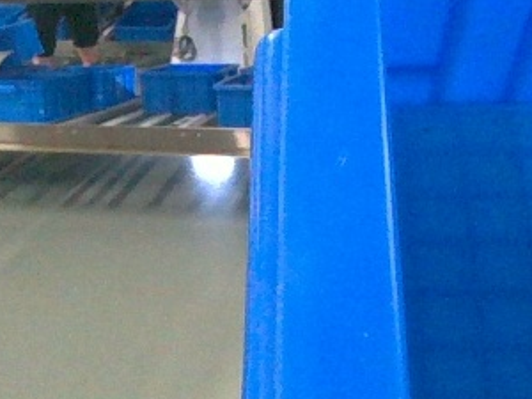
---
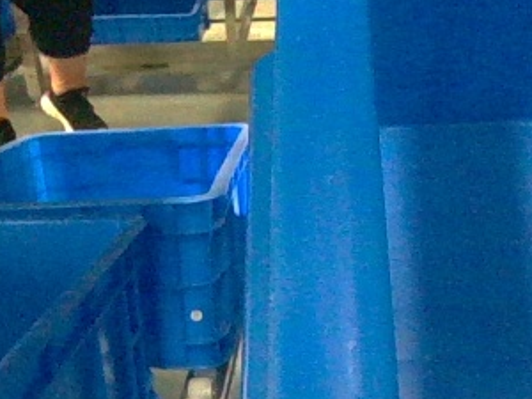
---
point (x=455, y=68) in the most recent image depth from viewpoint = 28.6 centimetres
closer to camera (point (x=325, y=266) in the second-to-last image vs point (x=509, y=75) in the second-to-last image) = point (x=325, y=266) in the second-to-last image
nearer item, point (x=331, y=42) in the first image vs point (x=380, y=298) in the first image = point (x=380, y=298) in the first image
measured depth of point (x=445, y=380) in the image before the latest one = 25.1 centimetres
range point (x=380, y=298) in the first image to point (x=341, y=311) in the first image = 0.5 centimetres
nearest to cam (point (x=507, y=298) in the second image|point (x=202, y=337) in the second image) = point (x=507, y=298) in the second image
